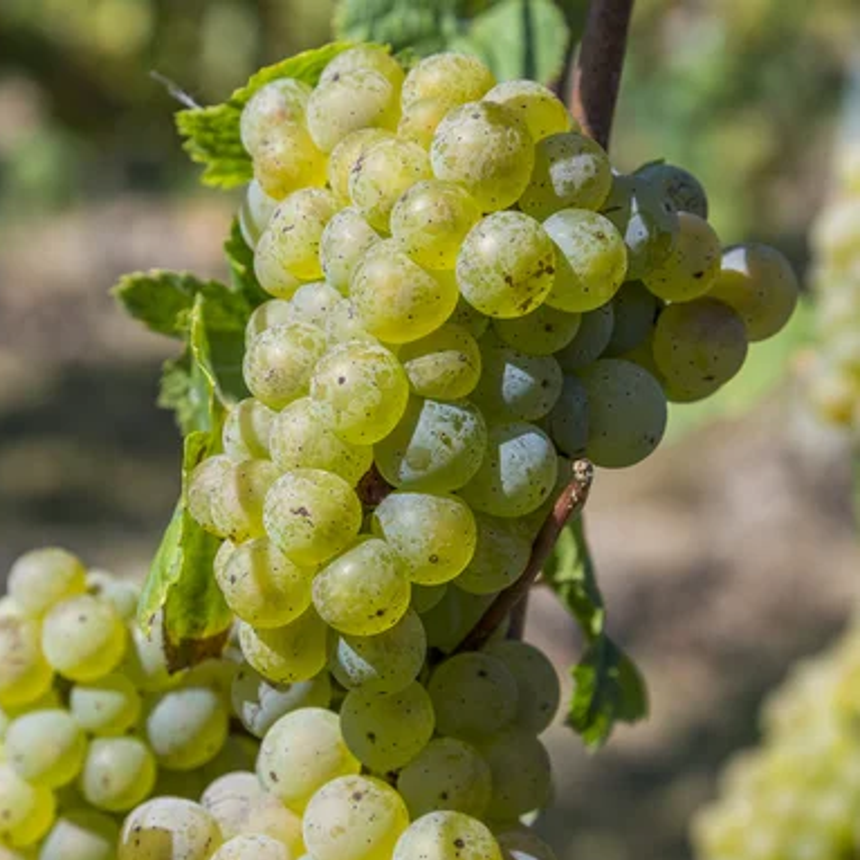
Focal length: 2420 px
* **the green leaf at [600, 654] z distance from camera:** 38.3 cm
